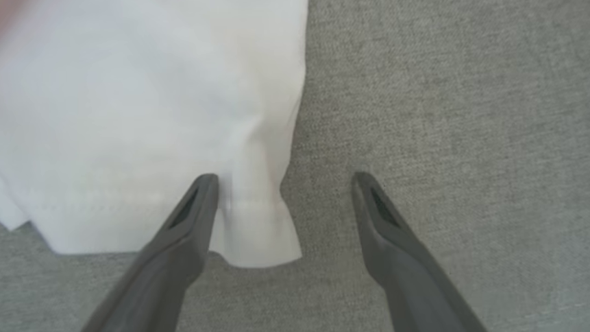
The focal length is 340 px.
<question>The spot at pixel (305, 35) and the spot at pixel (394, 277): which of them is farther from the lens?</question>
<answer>the spot at pixel (305, 35)</answer>
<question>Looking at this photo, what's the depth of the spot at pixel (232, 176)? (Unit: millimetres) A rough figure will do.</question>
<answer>97 mm</answer>
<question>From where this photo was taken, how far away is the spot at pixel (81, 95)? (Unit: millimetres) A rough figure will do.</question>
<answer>99 mm</answer>
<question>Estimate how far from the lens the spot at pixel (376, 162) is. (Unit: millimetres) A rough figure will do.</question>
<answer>104 mm</answer>
